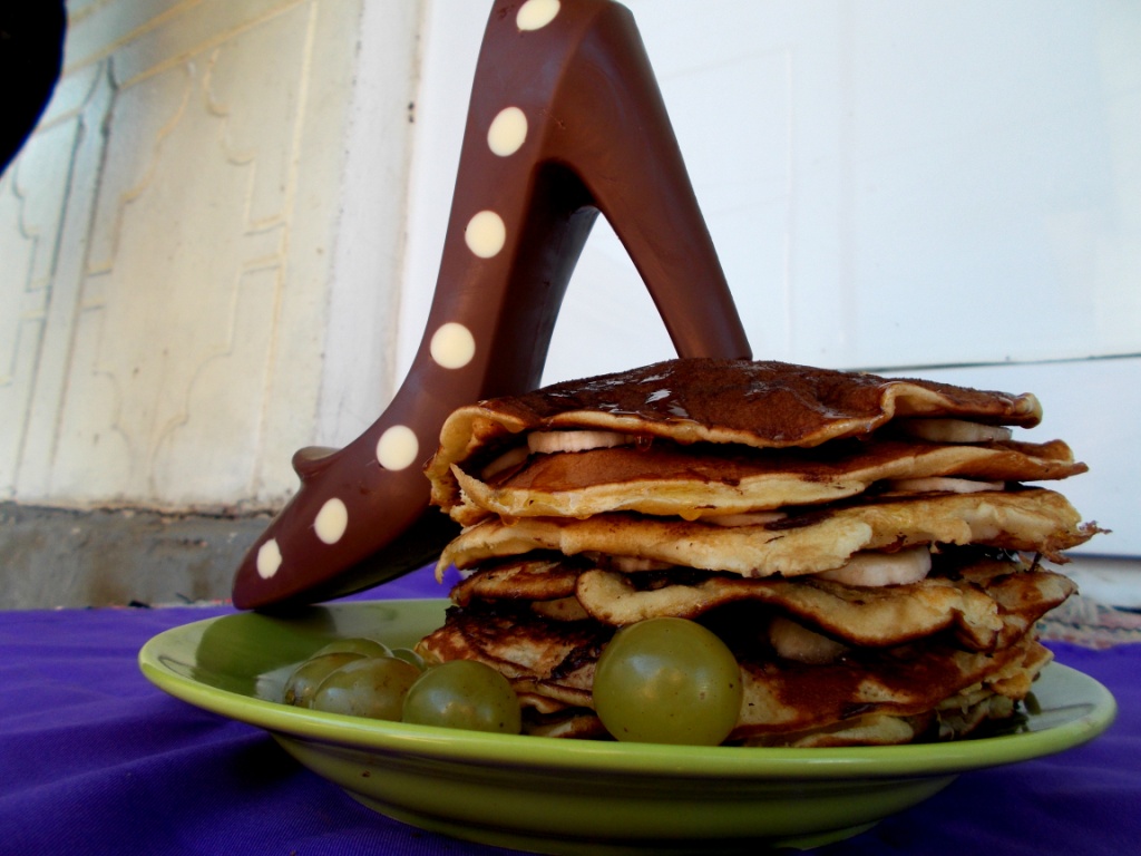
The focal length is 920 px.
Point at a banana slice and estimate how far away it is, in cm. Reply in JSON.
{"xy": [953, 430], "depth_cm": 18.1}
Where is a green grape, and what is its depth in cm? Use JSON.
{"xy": [667, 683], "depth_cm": 13.5}
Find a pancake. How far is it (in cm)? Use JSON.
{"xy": [760, 542], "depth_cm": 15.4}
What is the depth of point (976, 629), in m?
0.157
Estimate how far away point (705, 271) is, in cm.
23.9
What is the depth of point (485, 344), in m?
0.239
